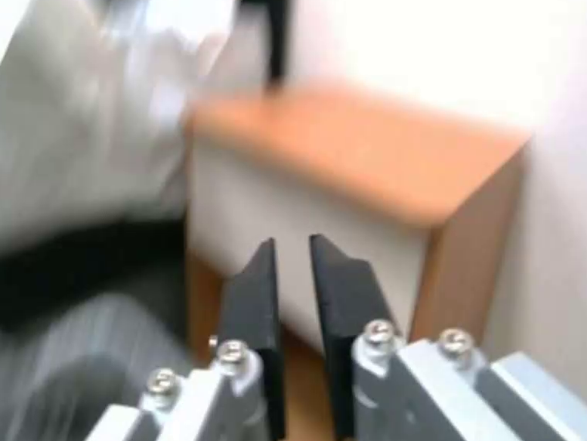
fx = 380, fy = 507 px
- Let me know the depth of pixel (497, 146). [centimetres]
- ~50.0 centimetres.
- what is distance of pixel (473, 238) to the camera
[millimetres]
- ~430 millimetres.
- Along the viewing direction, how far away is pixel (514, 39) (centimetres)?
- ~55.4 centimetres.
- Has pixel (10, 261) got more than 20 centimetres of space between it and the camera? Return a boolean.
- True
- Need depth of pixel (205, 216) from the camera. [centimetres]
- ~55.1 centimetres.
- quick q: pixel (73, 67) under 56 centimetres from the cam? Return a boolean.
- True
